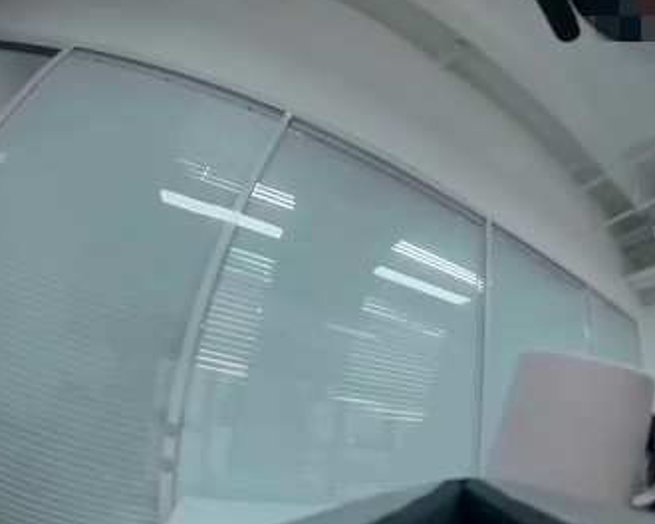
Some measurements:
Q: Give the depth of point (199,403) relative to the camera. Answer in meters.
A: Looks like 0.906 m.
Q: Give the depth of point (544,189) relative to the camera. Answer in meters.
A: Looks like 2.058 m.
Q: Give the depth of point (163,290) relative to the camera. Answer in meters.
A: Looks like 1.017 m.
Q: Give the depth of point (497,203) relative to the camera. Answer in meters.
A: Looks like 1.745 m.
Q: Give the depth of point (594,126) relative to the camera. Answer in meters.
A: Looks like 1.781 m.
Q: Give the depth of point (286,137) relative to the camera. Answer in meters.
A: Looks like 1.425 m.
